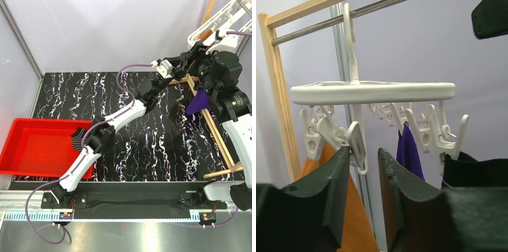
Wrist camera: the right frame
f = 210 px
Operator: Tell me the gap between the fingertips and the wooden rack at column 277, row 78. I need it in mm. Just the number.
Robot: 279
